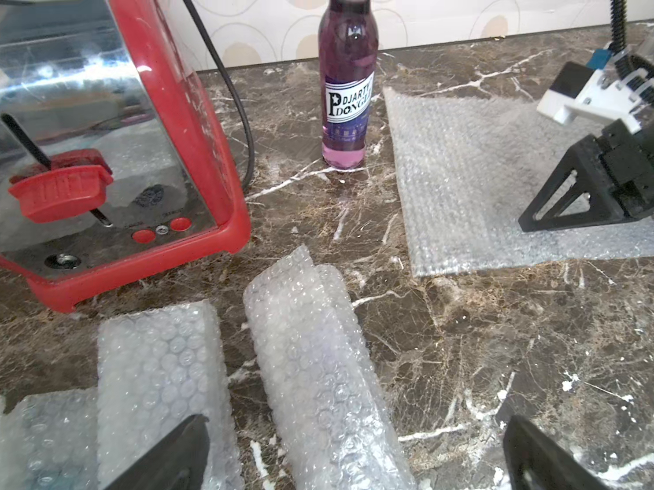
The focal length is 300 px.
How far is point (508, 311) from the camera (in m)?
0.298
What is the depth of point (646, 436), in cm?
25.8
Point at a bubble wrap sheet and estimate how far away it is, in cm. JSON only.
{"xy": [478, 151], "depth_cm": 38.8}
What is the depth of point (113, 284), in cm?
25.2
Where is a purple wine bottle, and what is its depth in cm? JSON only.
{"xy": [349, 26], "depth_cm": 23.6}
